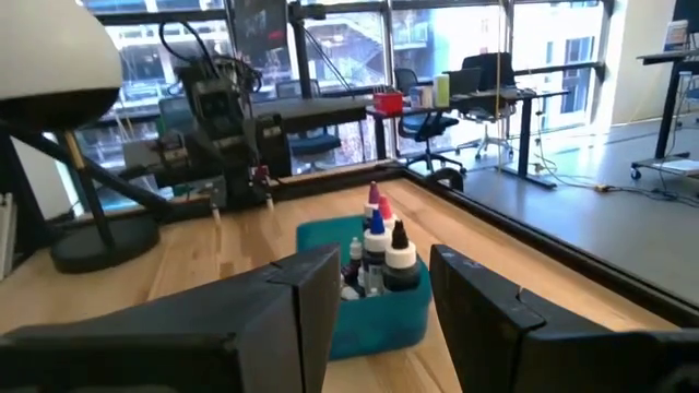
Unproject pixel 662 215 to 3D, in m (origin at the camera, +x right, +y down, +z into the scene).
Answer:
(1.968, 0.112, 2.258)

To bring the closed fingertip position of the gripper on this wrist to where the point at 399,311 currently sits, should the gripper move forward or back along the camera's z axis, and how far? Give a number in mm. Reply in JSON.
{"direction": "forward", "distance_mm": 201}

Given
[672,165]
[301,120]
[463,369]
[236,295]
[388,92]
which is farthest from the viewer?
[672,165]

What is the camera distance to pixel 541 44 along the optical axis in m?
4.049

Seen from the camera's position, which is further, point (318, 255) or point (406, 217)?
point (406, 217)

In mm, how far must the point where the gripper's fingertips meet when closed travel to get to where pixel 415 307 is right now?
222

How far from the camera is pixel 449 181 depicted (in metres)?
0.723

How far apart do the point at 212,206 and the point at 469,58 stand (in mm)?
2983

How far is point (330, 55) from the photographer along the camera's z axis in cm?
335.9

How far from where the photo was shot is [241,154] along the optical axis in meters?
0.538

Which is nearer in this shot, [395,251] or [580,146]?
[395,251]

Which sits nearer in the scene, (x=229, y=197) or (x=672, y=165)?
(x=229, y=197)

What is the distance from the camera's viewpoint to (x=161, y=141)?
488 millimetres

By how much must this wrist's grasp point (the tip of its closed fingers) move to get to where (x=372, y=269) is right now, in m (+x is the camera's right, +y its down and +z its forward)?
(0.006, 0.049, 0.229)

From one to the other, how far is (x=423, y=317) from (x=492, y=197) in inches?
107.90

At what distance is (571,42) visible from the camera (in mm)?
4185

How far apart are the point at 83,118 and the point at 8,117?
0.080 meters

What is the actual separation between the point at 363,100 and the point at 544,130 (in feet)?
12.270

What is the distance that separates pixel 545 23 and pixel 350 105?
392.3 centimetres

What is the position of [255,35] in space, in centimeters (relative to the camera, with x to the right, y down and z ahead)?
(-33.7, -54.4, 117.9)

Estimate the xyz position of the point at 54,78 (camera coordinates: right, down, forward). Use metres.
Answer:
(-0.397, -0.158, 0.462)

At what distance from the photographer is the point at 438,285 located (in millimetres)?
96

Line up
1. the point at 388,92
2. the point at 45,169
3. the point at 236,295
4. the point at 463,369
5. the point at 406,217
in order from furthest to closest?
the point at 388,92, the point at 45,169, the point at 406,217, the point at 463,369, the point at 236,295

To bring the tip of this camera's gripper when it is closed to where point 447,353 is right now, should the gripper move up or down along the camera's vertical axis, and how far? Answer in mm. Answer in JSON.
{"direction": "down", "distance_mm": 121}

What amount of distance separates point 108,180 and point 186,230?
160mm

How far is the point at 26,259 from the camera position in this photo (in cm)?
60.3

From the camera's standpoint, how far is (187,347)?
36 mm
